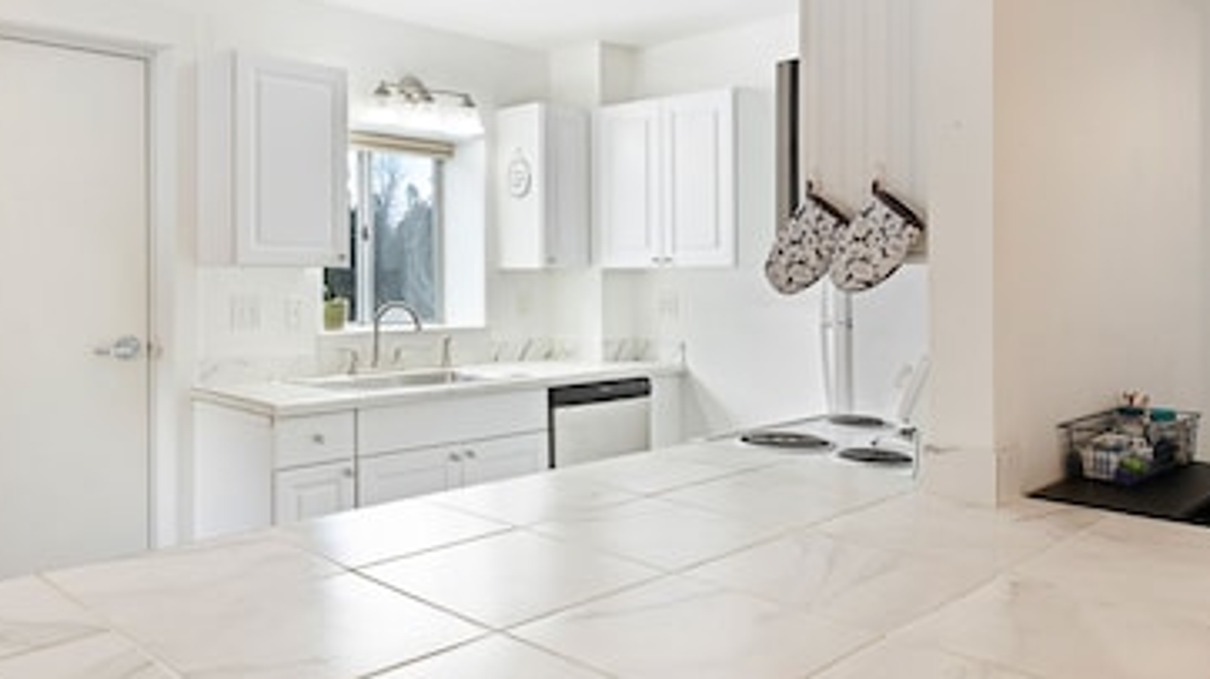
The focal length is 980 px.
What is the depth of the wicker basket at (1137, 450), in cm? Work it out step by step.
Opposite edges: (1062, 446), (1196, 446)
Physical size: about 26.8 cm
Apparent size = 1196 - 1062 = 134 px
Distance = focal length * physical size / apparent size = 980 * 26.8 / 134 = 196.0 cm
